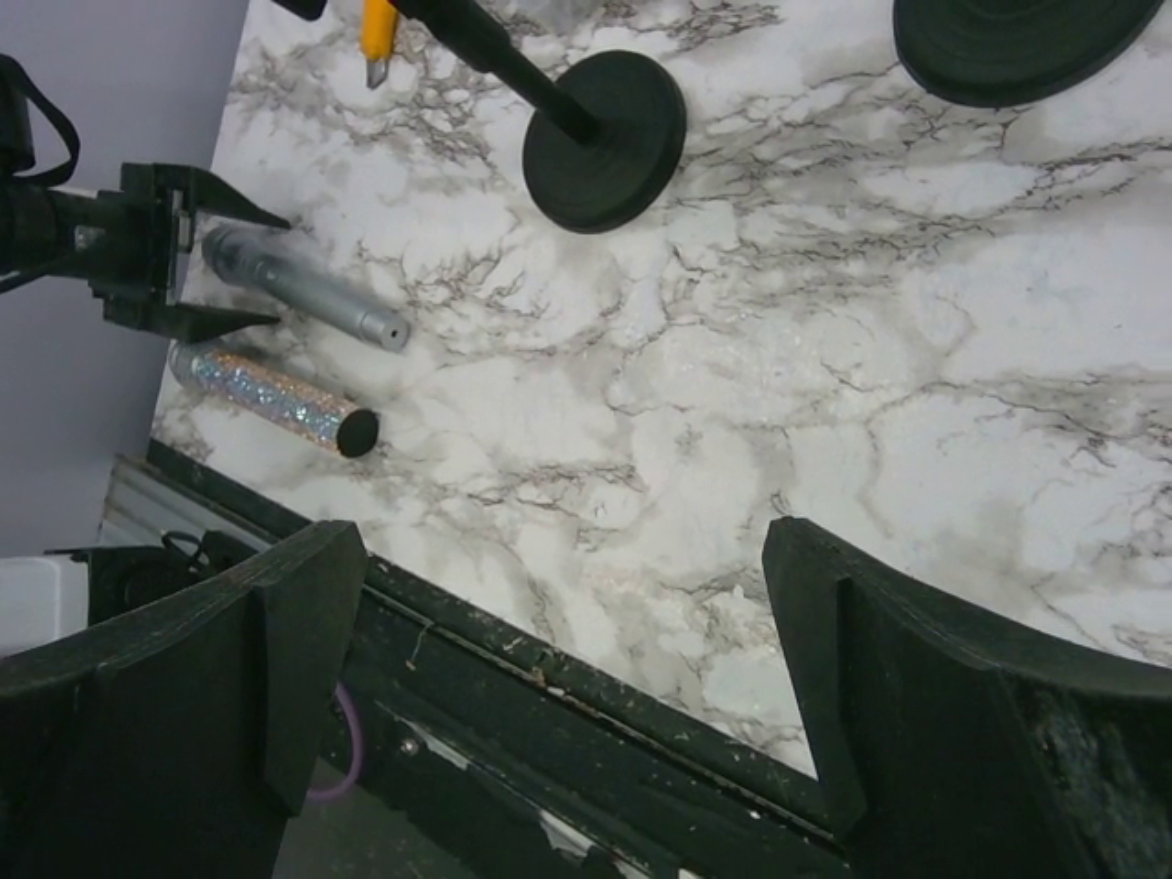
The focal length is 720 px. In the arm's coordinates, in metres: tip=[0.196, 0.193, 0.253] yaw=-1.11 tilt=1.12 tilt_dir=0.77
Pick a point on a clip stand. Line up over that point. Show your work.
Clip stand: pixel (605, 138)
Spot straight below the gripper: (842, 546)
Error right in the image ≈ -0.115 m
Error up in the image ≈ 0.240 m
Image right, in the arm's axes = (cos(yaw), sin(yaw)) = (cos(-1.11), sin(-1.11)) = (0.445, -0.896)
Image up, in the arm's axes = (-sin(yaw), cos(yaw)) = (0.896, 0.445)
Move = error right × image right + error up × image up = -0.115 × (0.445, -0.896) + 0.240 × (0.896, 0.445) = (0.164, 0.210) m
Target = tip + move = (0.196, 0.193) + (0.164, 0.210) = (0.360, 0.403) m
Distance to move = √(0.164² + 0.210²) = 0.266 m
Already lined up (within 0.02 m)? 0.266 ≥ 0.02, so no
